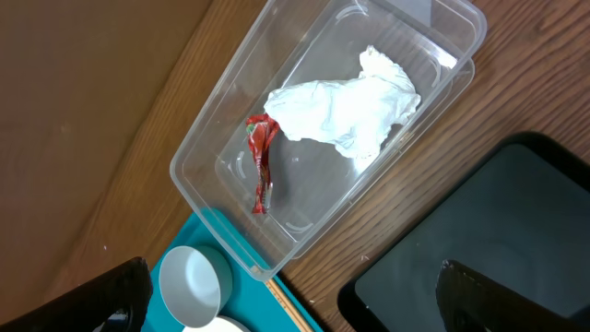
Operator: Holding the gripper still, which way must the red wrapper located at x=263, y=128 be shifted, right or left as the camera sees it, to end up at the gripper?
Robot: Right.
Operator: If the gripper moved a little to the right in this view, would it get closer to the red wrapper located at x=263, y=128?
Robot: No.
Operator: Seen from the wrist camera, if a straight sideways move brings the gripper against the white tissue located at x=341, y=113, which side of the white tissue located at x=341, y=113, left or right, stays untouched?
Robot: Right.
